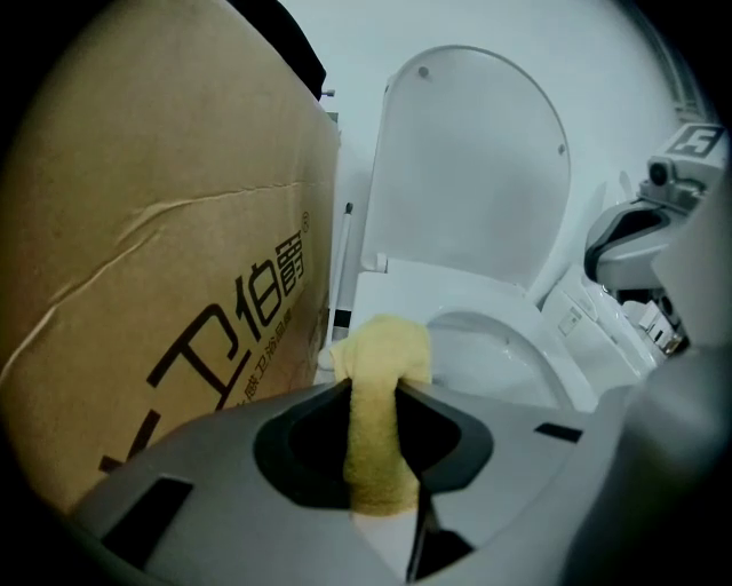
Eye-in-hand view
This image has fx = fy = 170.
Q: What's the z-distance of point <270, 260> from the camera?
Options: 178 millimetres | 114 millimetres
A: 178 millimetres
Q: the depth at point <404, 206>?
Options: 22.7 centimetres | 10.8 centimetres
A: 22.7 centimetres
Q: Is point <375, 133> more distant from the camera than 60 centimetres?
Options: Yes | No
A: No
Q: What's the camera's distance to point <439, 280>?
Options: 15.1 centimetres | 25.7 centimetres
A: 25.7 centimetres
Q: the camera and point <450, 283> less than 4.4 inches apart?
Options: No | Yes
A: No
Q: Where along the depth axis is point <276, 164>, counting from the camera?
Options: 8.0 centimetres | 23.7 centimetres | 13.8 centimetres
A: 13.8 centimetres
